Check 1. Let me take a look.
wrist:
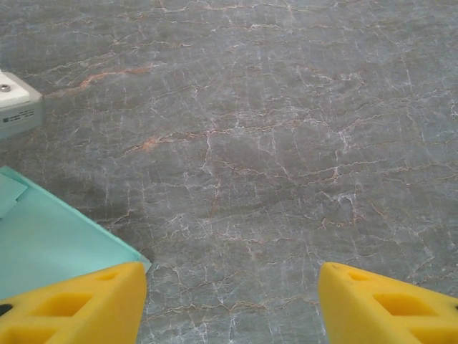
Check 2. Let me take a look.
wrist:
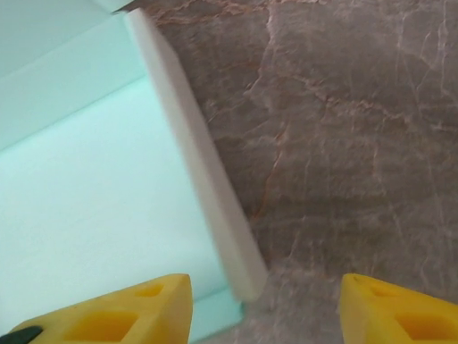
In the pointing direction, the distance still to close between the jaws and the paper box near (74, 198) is 0.07 metres.
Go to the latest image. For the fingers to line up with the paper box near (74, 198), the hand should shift 0.09 metres to the left.
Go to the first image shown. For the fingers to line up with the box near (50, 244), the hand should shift 0.16 metres to the left.
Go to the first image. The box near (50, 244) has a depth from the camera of 0.25 metres.
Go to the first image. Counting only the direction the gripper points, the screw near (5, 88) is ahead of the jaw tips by 0.12 metres.
